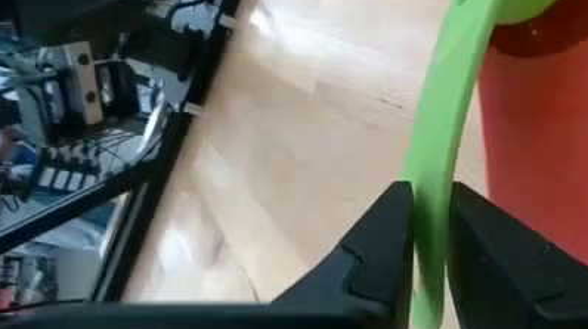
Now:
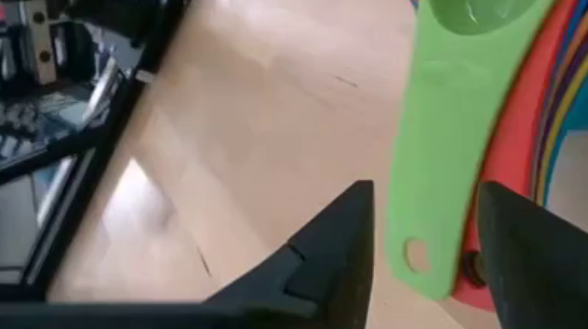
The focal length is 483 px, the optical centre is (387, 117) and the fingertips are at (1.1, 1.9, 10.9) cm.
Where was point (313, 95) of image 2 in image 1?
[358, 118]
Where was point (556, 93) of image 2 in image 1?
out of view
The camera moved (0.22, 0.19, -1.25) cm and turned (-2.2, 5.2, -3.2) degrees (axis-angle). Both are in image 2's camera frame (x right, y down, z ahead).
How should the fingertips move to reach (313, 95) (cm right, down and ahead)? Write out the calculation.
Match in image 1: (358, 118)
Lens distortion: small
Without the rotation = (358, 118) rotated by (2.2, -5.2, 3.2) degrees = (314, 96)
Disparity in x = 314 − 313 = 1 px, too small to triangulate
Estimated depth ≈ 31.6 cm
Right of the camera = (x − centre x) × depth ÷ focal length = (313 − 387) × 31.6 ÷ 483 = -4.8 cm
Down from the camera = (y − centre y) × depth ÷ focal length = (95 − 117) × 31.6 ÷ 483 = -1.4 cm
From the fingertips = (right, down, depth) − fingertips = (-4.8, -1.4, 31.6) − (1.1, 1.9, 10.9) = (-5.9, -3.3, 20.7) cm
Would the fingertips close on that exact spot? no
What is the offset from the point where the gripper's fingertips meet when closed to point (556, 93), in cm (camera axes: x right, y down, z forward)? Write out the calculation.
Match in image 1: out of view, so can't triangulate
Estimated depth ≈ 12.8 cm
Right of the camera = (x − centre x) × depth ÷ focal length = (556 − 387) × 12.8 ÷ 483 = 4.5 cm
Down from the camera = (y − centre y) × depth ÷ focal length = (93 − 117) × 12.8 ÷ 483 = -0.6 cm
From the fingertips = (right, down, depth) − fingertips = (4.5, -0.6, 12.8) − (1.1, 1.9, 10.9) = (3.4, -2.5, 1.9) cm
Would the fingertips close on that exact spot? no
